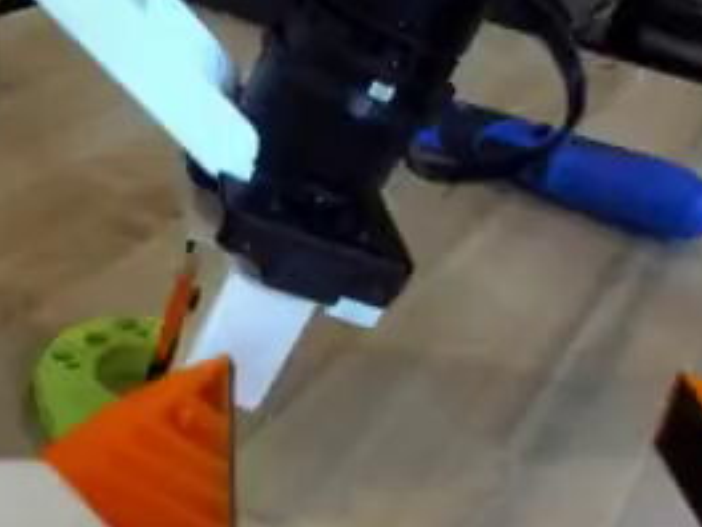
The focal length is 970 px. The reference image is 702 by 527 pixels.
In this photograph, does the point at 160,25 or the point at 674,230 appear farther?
the point at 674,230

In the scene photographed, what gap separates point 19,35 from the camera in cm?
77.6

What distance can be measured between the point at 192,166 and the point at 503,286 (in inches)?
11.48

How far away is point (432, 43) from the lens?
0.295 m

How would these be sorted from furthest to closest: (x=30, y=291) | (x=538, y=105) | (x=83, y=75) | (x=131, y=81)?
(x=538, y=105) > (x=83, y=75) > (x=30, y=291) > (x=131, y=81)

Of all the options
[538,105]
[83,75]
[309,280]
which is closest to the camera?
[309,280]

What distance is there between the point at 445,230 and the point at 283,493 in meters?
0.260

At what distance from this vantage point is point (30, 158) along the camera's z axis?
0.604 metres

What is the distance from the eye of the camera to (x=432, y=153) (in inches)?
27.29

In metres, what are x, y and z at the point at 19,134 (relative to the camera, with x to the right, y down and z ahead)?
(-0.220, -0.086, 0.631)

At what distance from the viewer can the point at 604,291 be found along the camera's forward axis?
1.892ft

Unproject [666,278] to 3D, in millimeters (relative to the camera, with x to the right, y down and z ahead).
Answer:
(183, 10, 604)

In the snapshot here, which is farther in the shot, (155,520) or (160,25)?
(160,25)

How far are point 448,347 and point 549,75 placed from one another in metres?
0.439

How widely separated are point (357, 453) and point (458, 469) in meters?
0.044

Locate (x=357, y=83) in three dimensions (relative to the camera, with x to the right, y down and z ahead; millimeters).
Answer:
(1, -53, 297)

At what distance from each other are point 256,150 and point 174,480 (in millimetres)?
188

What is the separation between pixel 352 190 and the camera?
1.049 ft

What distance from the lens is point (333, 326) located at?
1.643 ft

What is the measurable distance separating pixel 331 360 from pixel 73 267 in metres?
0.149

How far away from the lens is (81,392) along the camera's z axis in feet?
1.286

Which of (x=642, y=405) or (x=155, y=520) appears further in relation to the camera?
(x=642, y=405)

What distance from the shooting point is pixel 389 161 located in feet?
1.050
